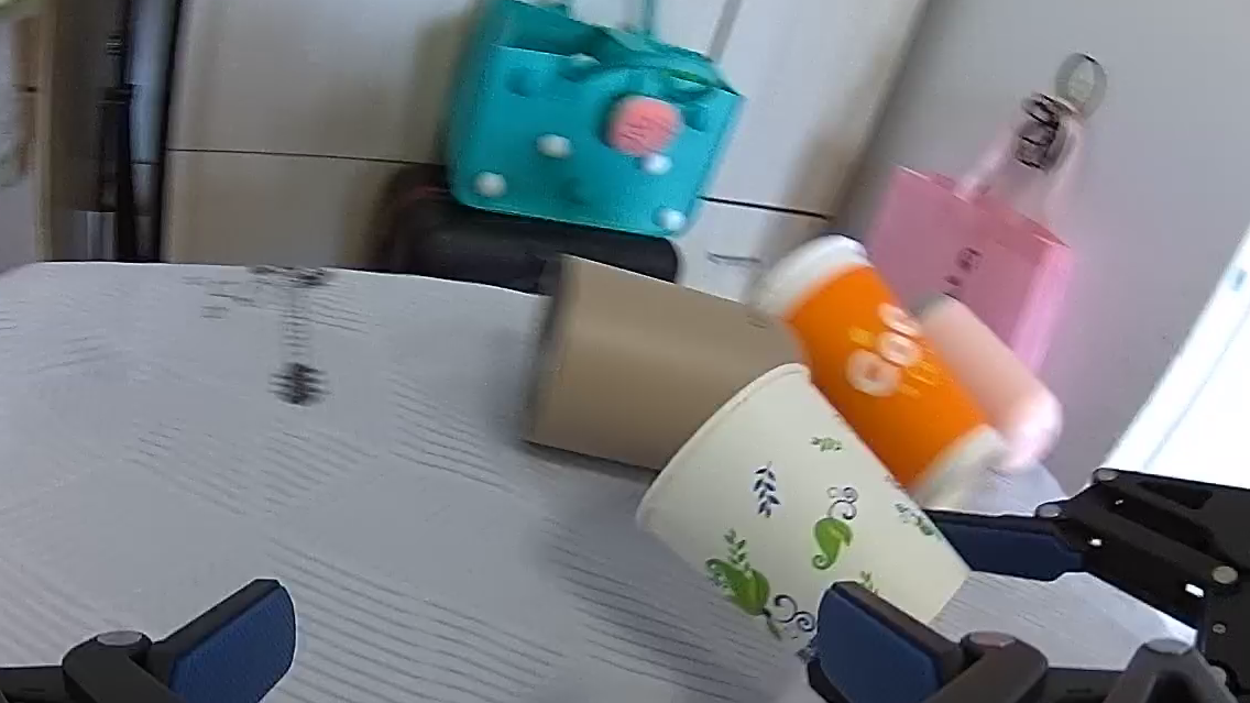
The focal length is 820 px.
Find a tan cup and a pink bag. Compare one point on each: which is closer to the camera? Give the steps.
Tan cup: at (633, 365), depth ≈ 29.6 cm
Pink bag: at (975, 241), depth ≈ 96.0 cm
Compare the depths: 29.6 < 96.0
Closer: tan cup
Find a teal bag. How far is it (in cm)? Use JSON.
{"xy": [578, 121], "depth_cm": 81.5}
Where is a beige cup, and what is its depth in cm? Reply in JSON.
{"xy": [772, 498], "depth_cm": 20.2}
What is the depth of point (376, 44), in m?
0.877
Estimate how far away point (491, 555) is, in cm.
28.0
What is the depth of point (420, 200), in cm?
88.2
